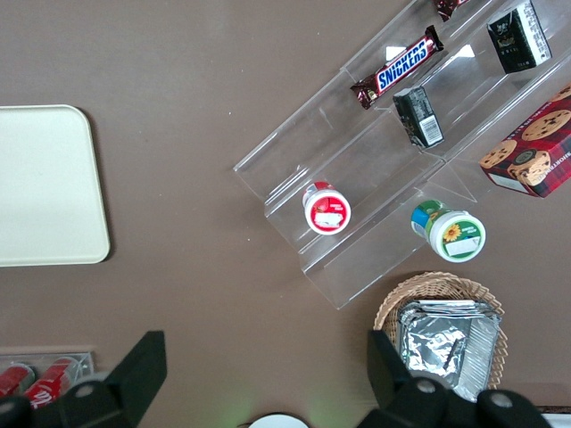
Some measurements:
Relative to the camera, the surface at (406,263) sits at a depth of 64 cm.
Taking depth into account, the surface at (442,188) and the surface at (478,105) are 14 cm apart.
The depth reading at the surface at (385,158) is 58 cm.
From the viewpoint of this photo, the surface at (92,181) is 57 cm away.
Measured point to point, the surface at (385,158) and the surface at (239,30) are 30 cm apart.
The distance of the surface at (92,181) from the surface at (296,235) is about 34 cm.
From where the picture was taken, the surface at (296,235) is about 57 cm away.
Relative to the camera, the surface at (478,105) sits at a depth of 56 cm.
